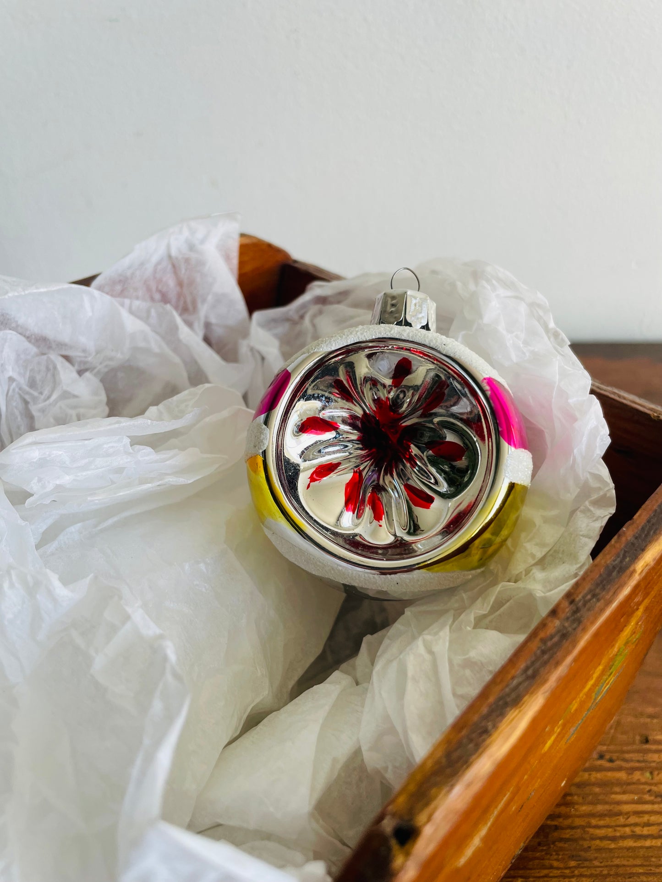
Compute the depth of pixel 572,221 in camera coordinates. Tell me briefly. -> 340 millimeters from the camera.
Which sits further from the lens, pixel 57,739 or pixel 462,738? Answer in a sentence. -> Pixel 57,739 sits farther back.
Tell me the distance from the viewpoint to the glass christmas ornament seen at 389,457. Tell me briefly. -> Around 237 millimeters.
